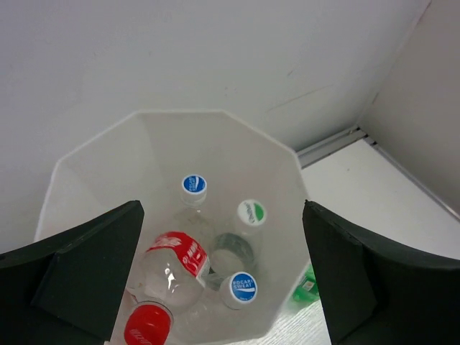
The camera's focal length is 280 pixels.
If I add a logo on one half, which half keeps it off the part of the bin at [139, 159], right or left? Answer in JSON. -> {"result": "right"}
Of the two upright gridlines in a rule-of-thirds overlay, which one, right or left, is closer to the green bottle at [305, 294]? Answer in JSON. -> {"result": "right"}
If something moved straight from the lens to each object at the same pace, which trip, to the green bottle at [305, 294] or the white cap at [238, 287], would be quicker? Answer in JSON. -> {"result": "the white cap"}
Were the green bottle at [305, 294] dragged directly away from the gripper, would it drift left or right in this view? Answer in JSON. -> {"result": "right"}
